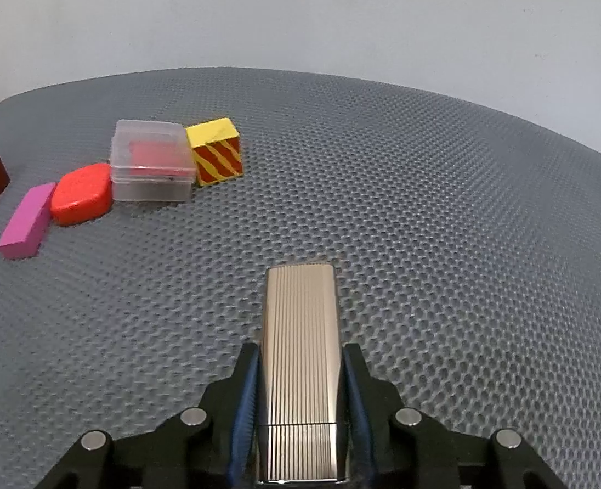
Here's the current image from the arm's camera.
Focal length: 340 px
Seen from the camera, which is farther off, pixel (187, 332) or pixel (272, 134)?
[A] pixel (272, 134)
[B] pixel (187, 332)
[A] pixel (272, 134)
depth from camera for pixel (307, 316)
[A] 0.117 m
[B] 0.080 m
[A] 0.117 m
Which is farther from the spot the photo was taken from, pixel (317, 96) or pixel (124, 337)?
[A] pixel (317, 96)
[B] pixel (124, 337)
[A] pixel (317, 96)
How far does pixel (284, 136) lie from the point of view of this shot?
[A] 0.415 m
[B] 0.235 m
[B] 0.235 m
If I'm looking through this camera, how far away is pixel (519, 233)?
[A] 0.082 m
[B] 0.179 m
[B] 0.179 m
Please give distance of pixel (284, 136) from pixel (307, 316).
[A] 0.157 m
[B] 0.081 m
[A] 0.157 m
